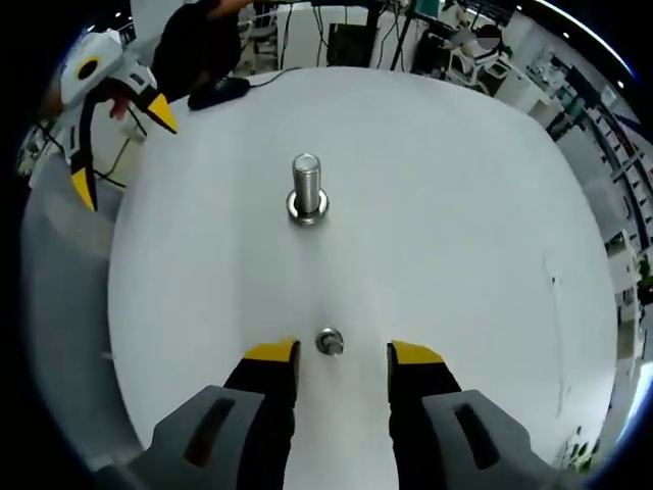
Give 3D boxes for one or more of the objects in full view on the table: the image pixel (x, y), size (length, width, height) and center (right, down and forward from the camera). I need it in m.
- silver metal bolt: [307, 203]; [0.036, 0.024, 0.067]; [-0.016, -0.037, 0.164] m

